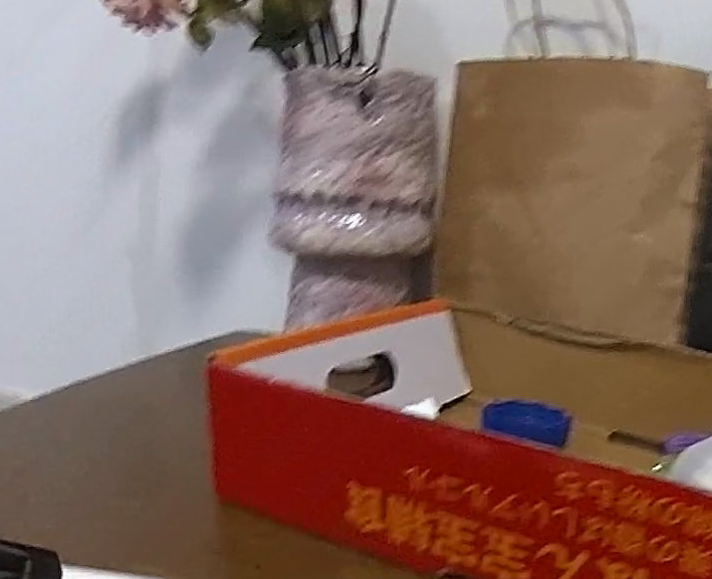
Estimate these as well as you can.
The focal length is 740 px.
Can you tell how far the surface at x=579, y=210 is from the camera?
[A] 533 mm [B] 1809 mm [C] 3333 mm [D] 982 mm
A
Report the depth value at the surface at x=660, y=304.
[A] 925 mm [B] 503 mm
B
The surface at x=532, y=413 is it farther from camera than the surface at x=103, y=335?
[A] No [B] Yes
A
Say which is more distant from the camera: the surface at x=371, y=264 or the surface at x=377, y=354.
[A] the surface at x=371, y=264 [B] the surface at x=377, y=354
A
